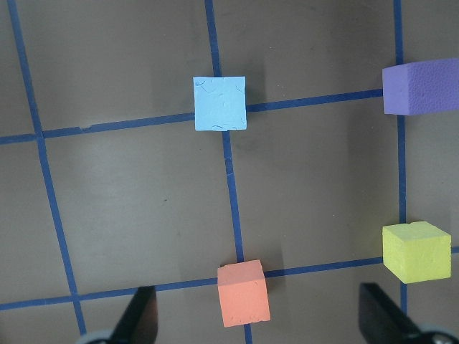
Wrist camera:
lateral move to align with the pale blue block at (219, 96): 2.6 cm to the left
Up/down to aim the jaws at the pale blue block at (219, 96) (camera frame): Up
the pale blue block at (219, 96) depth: 37.9 cm
